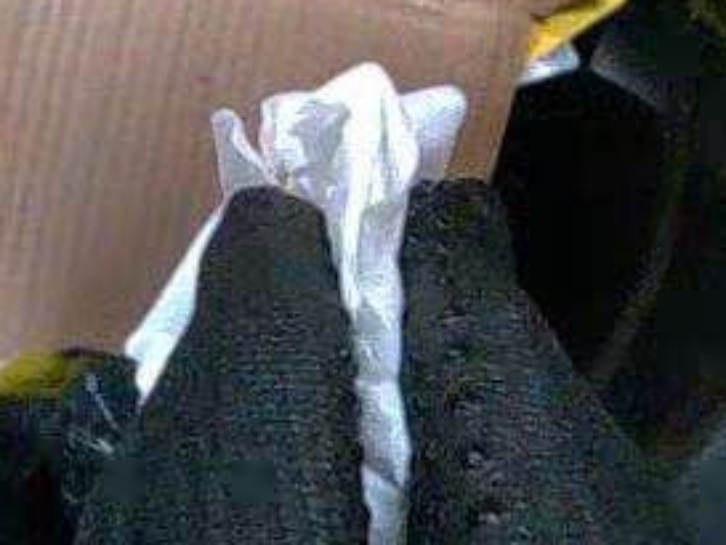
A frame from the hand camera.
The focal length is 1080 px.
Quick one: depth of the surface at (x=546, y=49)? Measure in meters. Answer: 0.259 meters.
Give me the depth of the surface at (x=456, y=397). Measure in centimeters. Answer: 6.8 centimeters.
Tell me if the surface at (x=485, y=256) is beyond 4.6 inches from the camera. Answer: No.
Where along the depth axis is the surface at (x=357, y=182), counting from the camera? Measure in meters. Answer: 0.090 meters.
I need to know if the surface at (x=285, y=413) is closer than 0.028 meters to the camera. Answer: No.
